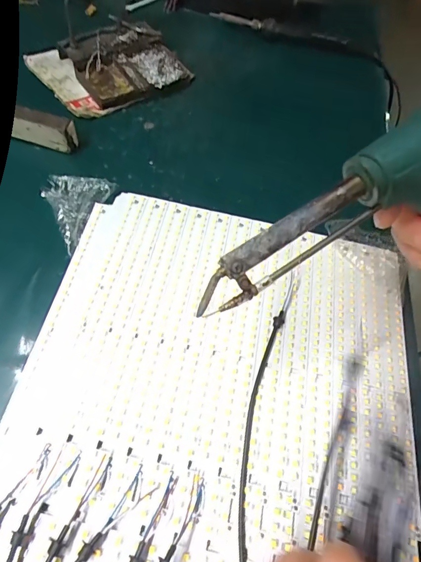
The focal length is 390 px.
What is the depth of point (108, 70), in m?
0.42
